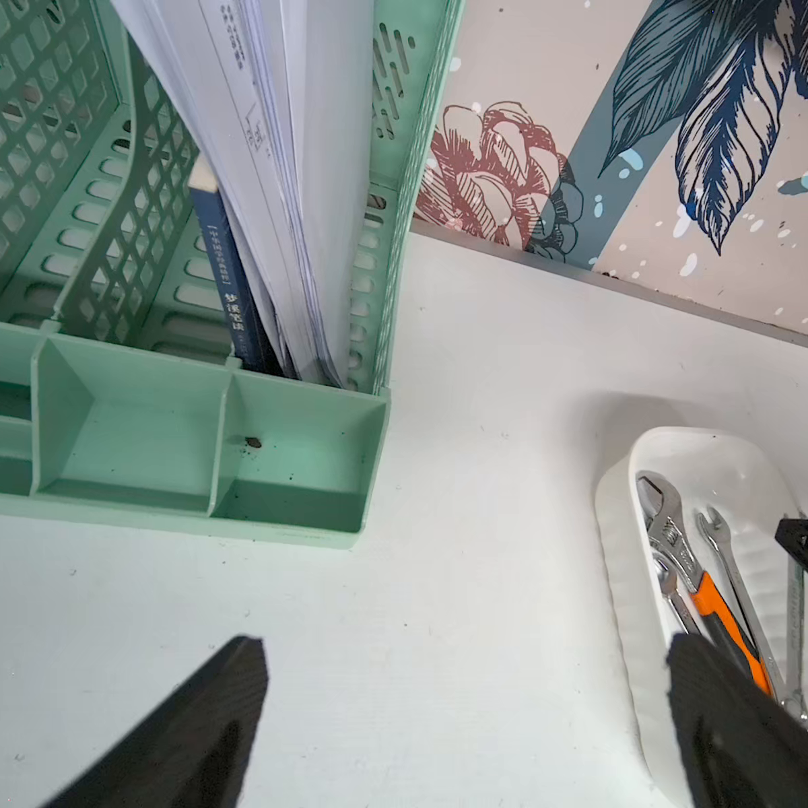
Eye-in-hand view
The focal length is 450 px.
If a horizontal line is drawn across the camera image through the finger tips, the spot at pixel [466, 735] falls below it.
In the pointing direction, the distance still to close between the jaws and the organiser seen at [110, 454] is 0.15 meters.
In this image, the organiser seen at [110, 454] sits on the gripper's left.
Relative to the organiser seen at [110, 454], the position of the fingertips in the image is lower.
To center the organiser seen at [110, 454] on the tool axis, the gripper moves 0.20 meters to the left and 0.06 meters down.
